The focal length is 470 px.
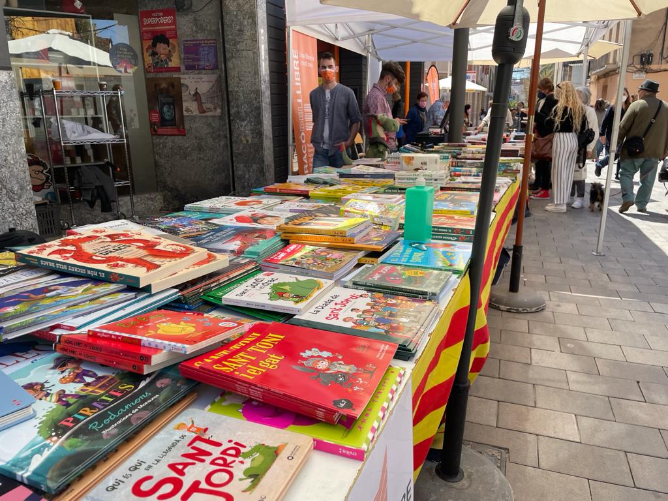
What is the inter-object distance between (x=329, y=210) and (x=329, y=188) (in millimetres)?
750

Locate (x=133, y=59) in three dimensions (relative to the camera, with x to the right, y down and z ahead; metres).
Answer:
(-2.48, -2.36, 5.84)

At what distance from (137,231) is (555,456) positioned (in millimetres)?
2039

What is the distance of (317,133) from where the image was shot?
615cm

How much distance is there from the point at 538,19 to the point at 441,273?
2.21m

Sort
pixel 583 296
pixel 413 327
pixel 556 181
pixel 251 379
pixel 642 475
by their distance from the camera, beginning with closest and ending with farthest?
pixel 251 379 < pixel 413 327 < pixel 642 475 < pixel 583 296 < pixel 556 181

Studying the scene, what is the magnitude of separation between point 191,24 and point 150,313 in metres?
5.27

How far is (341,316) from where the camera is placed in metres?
1.29

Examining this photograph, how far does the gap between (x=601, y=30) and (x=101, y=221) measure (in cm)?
840

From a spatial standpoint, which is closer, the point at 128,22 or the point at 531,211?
the point at 128,22

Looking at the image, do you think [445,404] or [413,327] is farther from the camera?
[445,404]

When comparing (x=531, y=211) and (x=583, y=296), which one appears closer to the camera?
(x=583, y=296)

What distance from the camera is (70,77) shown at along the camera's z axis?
5.49 metres

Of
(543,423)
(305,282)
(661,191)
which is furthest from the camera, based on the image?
(661,191)

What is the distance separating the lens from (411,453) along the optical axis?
1.13m

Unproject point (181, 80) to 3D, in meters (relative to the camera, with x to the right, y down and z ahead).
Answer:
(-1.86, -2.06, 5.73)

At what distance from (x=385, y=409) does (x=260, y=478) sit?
29cm

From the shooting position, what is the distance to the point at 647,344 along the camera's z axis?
10.3 feet

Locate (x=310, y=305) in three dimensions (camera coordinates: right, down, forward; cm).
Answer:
(-7, 16, 134)

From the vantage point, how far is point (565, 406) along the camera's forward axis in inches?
98.3

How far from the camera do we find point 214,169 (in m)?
5.95

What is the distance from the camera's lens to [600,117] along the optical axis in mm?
11258

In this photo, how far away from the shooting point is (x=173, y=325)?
110cm
